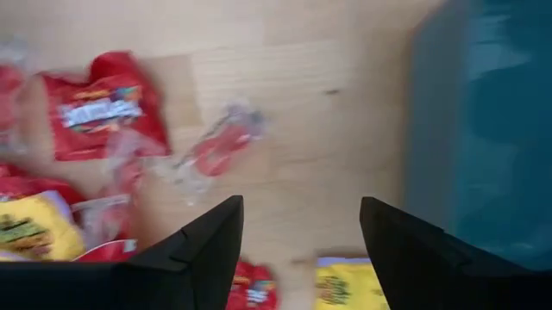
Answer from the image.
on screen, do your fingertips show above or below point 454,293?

above

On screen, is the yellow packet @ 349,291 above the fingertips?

no

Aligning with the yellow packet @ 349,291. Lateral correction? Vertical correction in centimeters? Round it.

right: 5 and down: 12

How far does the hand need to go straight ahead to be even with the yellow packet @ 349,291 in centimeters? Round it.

7

